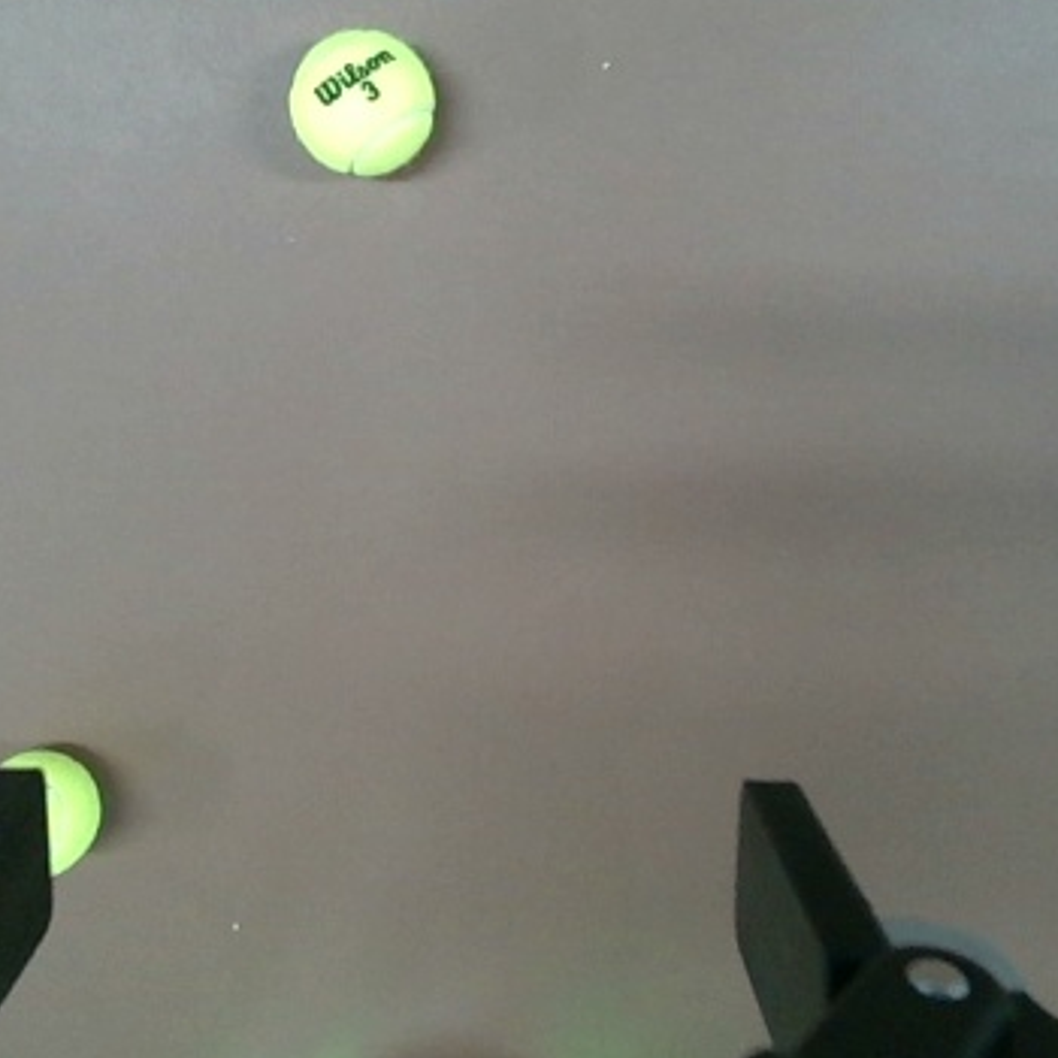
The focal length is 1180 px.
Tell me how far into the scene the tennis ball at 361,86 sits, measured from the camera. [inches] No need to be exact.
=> Close to 21 inches.
